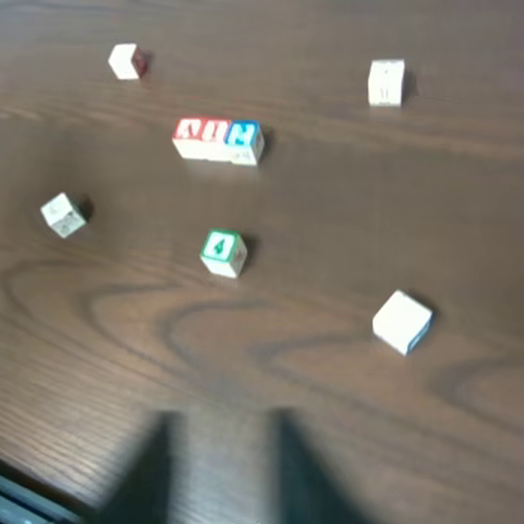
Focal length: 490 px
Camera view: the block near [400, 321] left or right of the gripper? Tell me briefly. Aligning the TCP with the block near [400, 321] requires a shift to the right.
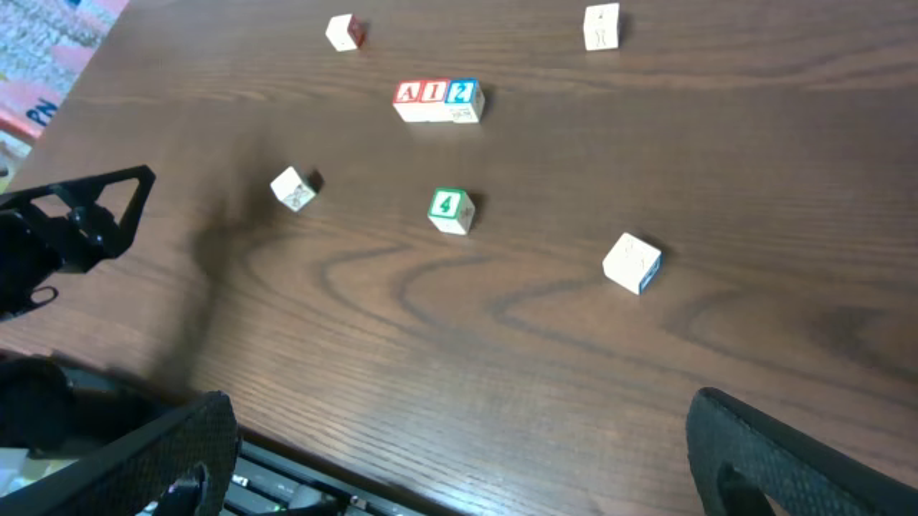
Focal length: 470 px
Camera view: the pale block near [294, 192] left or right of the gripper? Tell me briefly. Aligning the TCP with the pale block near [294, 192] requires a shift to the left.
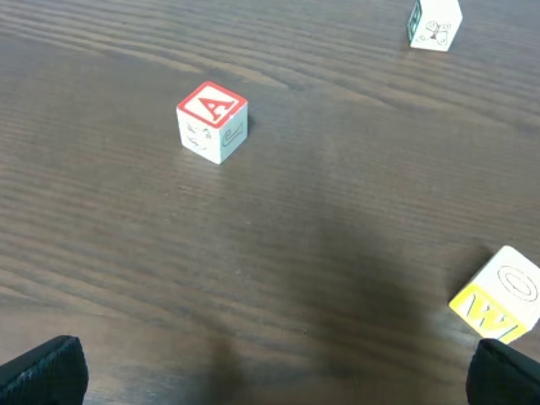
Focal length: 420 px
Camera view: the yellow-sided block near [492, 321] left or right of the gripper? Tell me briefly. Aligning the TCP with the yellow-sided block near [492, 321] requires a shift to the right.
